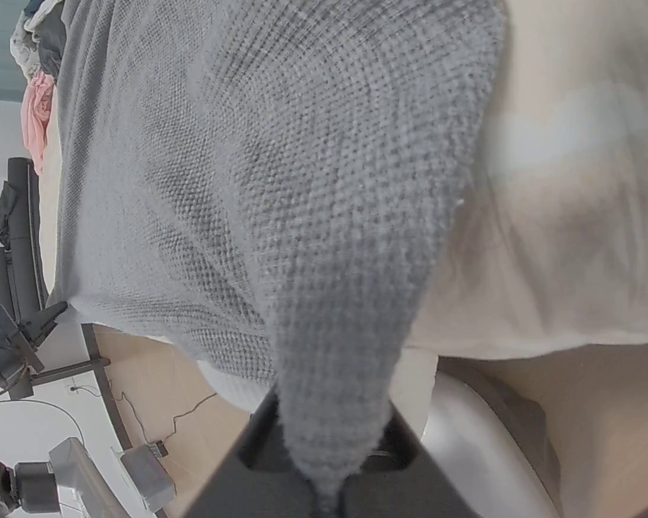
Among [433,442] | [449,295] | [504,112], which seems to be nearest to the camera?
[504,112]

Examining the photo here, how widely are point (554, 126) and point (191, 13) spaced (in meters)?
0.175

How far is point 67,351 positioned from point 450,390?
2667 mm

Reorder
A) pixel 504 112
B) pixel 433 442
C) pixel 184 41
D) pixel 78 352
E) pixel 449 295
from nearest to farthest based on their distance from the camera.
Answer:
1. pixel 504 112
2. pixel 449 295
3. pixel 184 41
4. pixel 433 442
5. pixel 78 352

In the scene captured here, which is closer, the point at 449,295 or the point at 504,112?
the point at 504,112

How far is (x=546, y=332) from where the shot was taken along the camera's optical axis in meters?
0.089

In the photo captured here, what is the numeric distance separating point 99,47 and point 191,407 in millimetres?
1372

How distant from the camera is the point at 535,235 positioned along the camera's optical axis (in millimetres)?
76

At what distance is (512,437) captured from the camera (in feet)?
0.977

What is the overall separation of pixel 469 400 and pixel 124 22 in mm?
491

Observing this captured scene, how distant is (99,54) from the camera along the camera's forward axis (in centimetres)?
21.4

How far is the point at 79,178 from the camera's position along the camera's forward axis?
0.955ft

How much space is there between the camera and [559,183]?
6.7cm

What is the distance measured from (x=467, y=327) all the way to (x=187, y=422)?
1547 millimetres

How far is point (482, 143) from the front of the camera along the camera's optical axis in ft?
0.246

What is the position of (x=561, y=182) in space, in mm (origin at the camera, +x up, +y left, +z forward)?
(17, -63, 67)

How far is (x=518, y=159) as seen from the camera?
0.071 meters

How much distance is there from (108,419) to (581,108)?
9.600ft

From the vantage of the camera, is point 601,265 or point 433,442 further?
point 433,442

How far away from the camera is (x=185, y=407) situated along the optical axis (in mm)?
1268

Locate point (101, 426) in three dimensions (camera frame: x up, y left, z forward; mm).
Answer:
(-1380, 1685, 1961)

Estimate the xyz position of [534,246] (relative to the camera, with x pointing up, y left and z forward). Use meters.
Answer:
(0.001, -0.060, 0.078)

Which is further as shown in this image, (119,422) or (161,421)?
(119,422)
